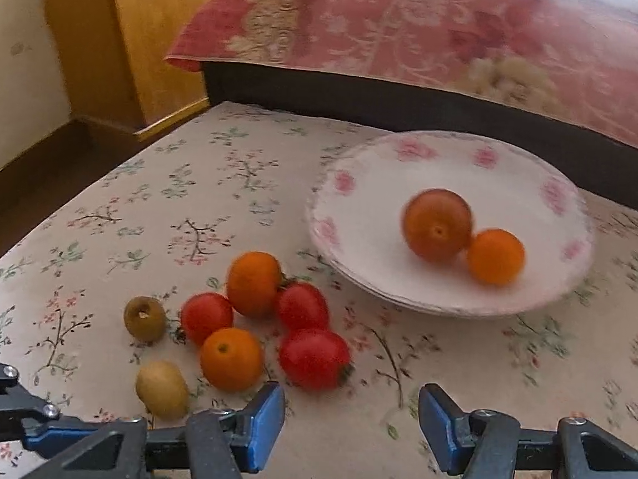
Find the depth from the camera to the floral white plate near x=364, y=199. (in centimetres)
approx. 28.7 centimetres
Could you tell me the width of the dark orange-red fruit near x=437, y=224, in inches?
approx. 1.7 inches
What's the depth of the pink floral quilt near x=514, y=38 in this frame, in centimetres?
approx. 26.8 centimetres
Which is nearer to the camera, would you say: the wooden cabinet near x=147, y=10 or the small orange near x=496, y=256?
the small orange
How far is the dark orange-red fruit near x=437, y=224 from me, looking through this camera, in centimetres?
approx. 22.6 centimetres
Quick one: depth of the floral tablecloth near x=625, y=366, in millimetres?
approx. 196 millimetres
